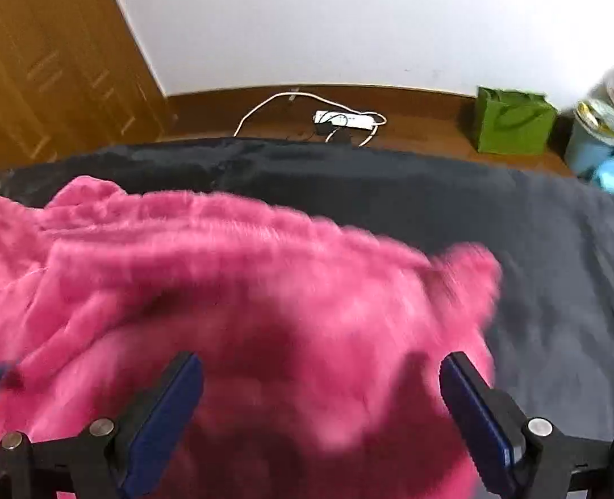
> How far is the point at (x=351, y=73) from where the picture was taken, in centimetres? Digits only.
131.7
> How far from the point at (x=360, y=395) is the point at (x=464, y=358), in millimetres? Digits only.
46
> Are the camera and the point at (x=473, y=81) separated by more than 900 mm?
Yes
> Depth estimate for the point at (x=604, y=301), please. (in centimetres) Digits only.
16.2
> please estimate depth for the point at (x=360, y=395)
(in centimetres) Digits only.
12.8
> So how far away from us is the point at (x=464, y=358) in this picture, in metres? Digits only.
0.100
